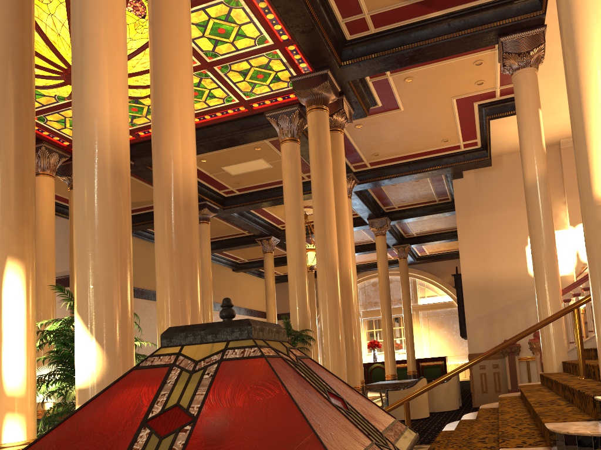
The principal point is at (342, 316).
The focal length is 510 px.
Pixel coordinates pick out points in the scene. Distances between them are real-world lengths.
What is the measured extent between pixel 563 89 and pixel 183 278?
30.1 ft

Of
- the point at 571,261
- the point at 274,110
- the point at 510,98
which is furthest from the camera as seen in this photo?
the point at 571,261

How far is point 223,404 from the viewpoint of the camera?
383 millimetres

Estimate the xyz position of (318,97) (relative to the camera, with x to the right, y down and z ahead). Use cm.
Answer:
(-39, -347, 809)

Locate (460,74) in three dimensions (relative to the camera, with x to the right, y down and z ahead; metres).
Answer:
(2.04, -4.25, 8.96)

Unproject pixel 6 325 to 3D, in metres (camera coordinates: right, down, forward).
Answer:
(-2.23, 0.07, 3.41)

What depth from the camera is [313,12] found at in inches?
266

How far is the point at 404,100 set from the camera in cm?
970

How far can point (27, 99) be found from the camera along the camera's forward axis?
3685 mm

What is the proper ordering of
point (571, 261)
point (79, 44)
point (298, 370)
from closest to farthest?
1. point (298, 370)
2. point (79, 44)
3. point (571, 261)

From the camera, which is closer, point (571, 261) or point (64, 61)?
point (64, 61)

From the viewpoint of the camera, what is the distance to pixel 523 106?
7469 millimetres

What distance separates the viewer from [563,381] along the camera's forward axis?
16.0 feet

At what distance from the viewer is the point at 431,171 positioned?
12609 millimetres

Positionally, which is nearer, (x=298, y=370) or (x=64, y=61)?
(x=298, y=370)

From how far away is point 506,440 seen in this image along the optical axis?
3587 mm

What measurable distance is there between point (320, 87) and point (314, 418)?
8462mm

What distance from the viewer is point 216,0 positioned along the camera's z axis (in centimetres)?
672

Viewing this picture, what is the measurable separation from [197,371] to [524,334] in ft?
17.0

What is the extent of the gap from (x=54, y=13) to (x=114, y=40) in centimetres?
391

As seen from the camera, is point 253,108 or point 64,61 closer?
point 64,61

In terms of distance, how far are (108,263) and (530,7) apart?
6.92 m

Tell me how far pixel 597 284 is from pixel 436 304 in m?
21.2
